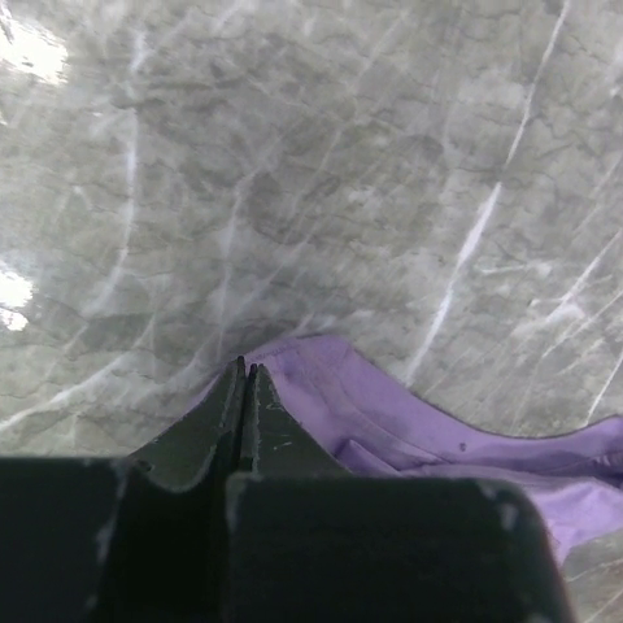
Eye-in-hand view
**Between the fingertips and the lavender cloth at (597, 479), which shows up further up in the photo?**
In the photo, the fingertips appear further up.

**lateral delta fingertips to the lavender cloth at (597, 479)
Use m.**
0.167 meters right, more or less.

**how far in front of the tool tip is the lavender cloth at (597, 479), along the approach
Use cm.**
1.6 centimeters more.

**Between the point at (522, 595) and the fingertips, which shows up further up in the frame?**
In the frame, the fingertips appear further up.

